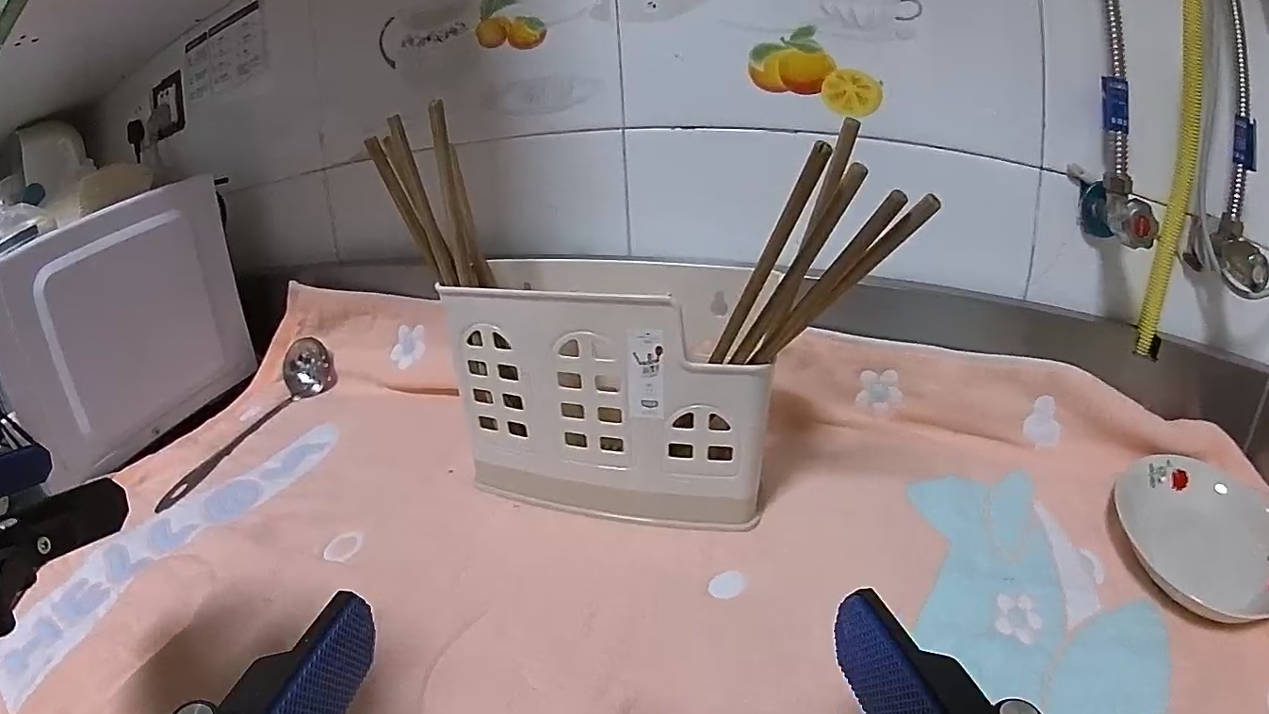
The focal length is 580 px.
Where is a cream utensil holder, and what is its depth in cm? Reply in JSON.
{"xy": [589, 403], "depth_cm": 32.1}
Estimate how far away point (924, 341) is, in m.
0.383
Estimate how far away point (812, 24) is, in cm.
31.8
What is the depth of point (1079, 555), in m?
0.277
